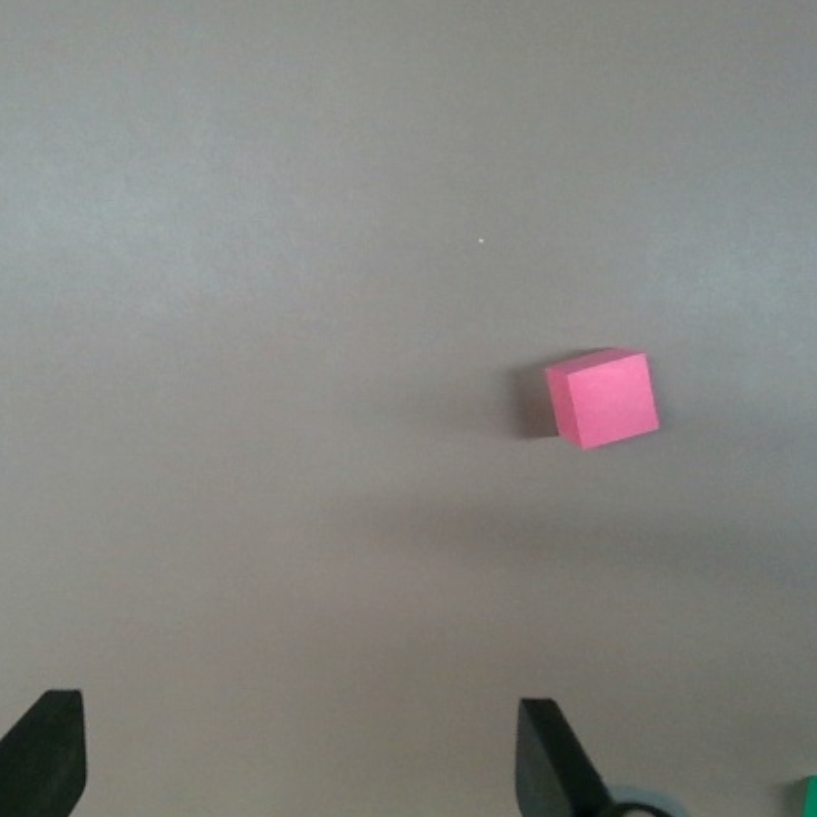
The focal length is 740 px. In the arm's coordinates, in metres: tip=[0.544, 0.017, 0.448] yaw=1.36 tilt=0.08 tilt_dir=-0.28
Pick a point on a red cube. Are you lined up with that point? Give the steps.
Red cube: at (601, 394)
Spot straight below the gripper: (338, 445)
Error right in the image: about 0.196 m
Error up in the image: about 0.042 m
Image right, in the arm's axes = (cos(yaw), sin(yaw)) = (cos(1.36), sin(1.36)) = (0.209, 0.978)
Image up, in the arm's axes = (-sin(yaw), cos(yaw)) = (-0.978, 0.209)
Move = error right * image right + error up * image up = 0.196 * (0.209, 0.978) + 0.042 * (-0.978, 0.209) = (0.000, 0.200) m
Target = tip + move = (0.544, 0.017) + (0.000, 0.200) = (0.544, 0.217) m
Length of the move = sqrt(0.000^2 + 0.200^2) = 0.200 m
Lined up (within 0.02 m)? 0.200 >= 0.02, so no
